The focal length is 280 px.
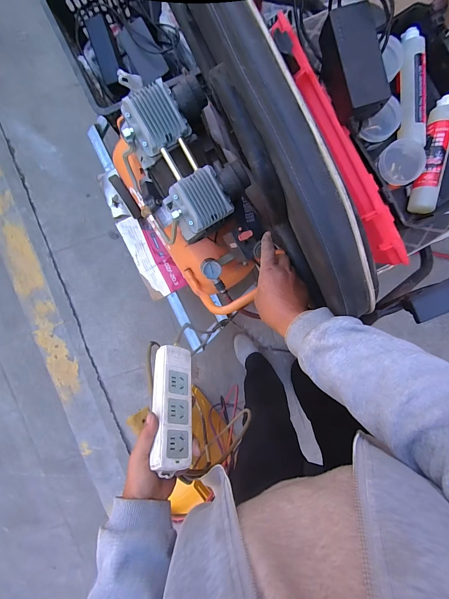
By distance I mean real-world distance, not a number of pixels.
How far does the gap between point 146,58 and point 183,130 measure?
43.3 centimetres

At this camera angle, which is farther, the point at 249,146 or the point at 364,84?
the point at 364,84

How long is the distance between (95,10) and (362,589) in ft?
4.07

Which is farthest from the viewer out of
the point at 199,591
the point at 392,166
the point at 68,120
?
the point at 68,120

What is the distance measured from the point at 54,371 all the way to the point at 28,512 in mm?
652

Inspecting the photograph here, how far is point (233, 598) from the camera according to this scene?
180 mm

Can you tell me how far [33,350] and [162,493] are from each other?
1039 millimetres

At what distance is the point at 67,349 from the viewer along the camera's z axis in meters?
1.17

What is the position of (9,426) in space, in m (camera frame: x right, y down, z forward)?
(-0.863, 0.514, 1.125)

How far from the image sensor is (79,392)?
1174 mm

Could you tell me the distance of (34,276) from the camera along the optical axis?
3.776ft

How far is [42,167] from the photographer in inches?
45.05

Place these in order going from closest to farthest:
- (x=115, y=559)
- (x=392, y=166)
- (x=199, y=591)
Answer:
(x=199, y=591), (x=115, y=559), (x=392, y=166)

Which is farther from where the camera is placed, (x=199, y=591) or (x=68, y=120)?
(x=68, y=120)

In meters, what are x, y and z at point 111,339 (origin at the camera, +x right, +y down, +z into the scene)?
(-0.464, 0.169, 1.167)

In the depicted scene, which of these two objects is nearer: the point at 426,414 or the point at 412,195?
the point at 426,414

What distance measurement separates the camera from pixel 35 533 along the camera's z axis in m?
1.25

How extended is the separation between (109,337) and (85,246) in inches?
14.98

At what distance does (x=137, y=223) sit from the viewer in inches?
38.81

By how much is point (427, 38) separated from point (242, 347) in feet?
3.17

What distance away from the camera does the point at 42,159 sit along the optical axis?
114.1 cm

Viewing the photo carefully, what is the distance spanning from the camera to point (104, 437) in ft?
3.94

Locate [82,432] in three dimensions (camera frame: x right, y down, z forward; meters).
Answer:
(-0.597, 0.567, 1.182)
